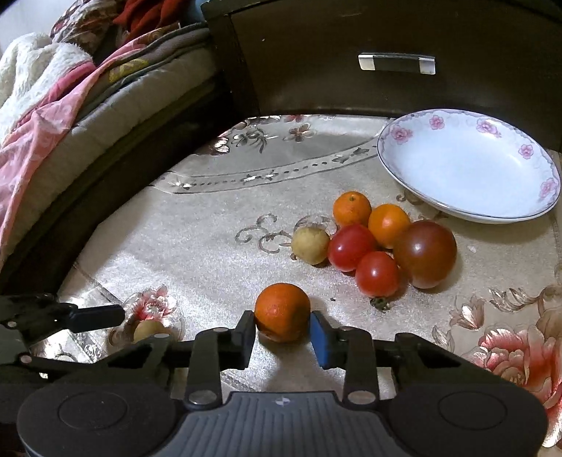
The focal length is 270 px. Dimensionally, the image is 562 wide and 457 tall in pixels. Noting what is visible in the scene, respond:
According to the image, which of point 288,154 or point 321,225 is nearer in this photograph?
point 321,225

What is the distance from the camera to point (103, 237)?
0.274m

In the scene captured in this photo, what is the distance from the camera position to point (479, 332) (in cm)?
12.3

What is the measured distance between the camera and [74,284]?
238 millimetres

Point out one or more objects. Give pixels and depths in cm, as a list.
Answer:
- tablecloth (195, 243): 24.8 cm
- pale yellow fruit (310, 245): 18.7 cm
- large dark tomato (425, 253): 14.0 cm
- white plate (466, 213): 14.8 cm

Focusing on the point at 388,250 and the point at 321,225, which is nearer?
the point at 388,250

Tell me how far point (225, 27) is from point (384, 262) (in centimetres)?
39.5

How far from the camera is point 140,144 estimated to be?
0.333 meters

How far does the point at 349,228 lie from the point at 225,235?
118 mm

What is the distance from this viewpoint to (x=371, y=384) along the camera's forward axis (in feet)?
0.189

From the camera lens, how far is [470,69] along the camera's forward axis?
21.0 cm

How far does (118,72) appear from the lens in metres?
0.276

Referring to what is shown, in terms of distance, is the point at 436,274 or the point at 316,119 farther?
the point at 316,119

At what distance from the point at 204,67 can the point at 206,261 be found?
34.5cm

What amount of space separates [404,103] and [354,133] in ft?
0.262

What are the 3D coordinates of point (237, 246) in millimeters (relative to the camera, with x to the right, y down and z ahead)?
(-38, 15, 231)

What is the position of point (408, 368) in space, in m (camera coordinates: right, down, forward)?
(0.036, 0.039, 0.062)

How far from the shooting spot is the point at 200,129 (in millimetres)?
415
